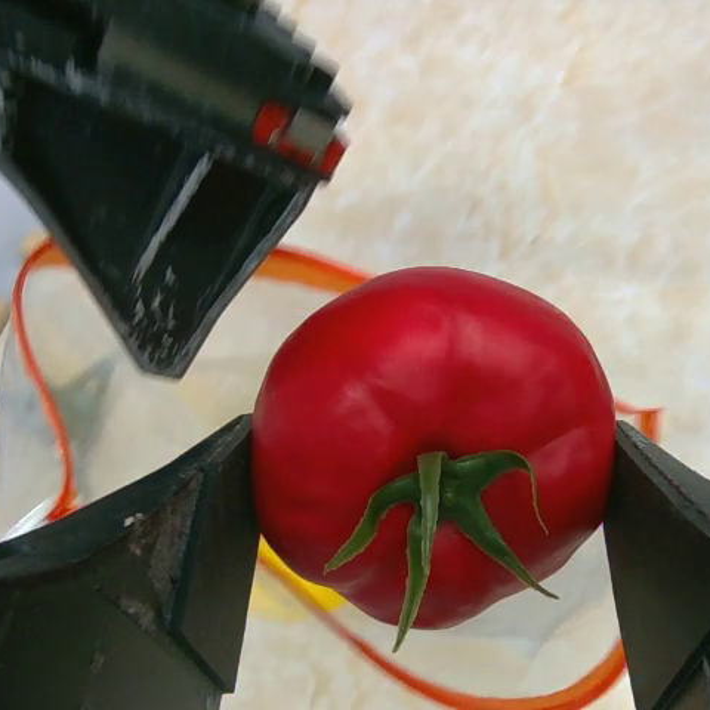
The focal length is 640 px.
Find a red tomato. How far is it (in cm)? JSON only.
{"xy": [437, 398], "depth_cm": 11.1}
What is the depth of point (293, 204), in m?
0.15
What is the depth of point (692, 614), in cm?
8.9
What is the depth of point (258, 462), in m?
0.12
